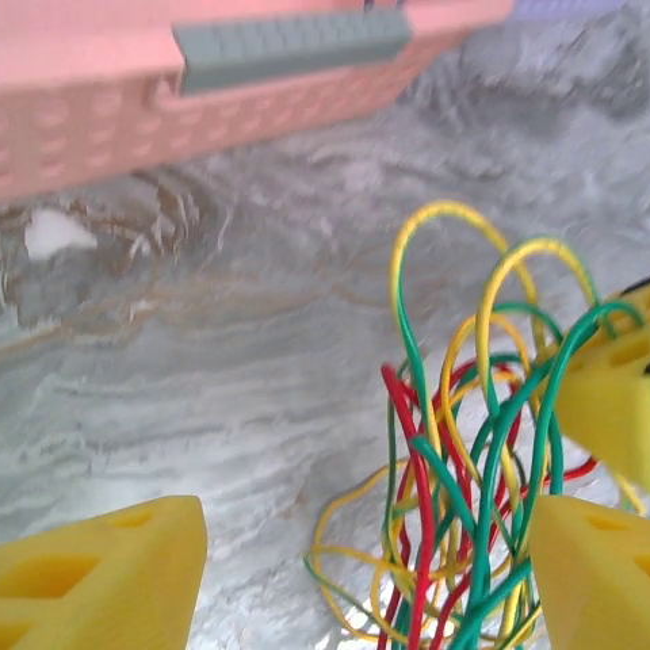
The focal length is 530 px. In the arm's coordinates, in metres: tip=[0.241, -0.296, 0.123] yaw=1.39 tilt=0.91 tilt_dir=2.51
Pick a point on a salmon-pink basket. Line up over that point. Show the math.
Salmon-pink basket: pixel (129, 107)
Going straight down, the gripper lands at: (215, 520)
Gap right in the image ~ -0.050 m
Gap up in the image ~ 0.110 m
Image right, in the arm's axes = (cos(yaw), sin(yaw)) = (cos(1.39), sin(1.39)) = (0.180, 0.984)
Image up, in the arm's axes = (-sin(yaw), cos(yaw)) = (-0.984, 0.180)
Move = gap right * image right + gap up * image up = -0.050 * (0.180, 0.984) + 0.110 * (-0.984, 0.180) = (-0.117, -0.029) m
New position = tip + move = (0.241, -0.296) + (-0.117, -0.029) = (0.124, -0.325) m
Length of the move = sqrt((-0.117)**2 + (-0.029)**2) = 0.121 m
Lined up before the move (within 0.02 m)? 0.121 >= 0.02, so no
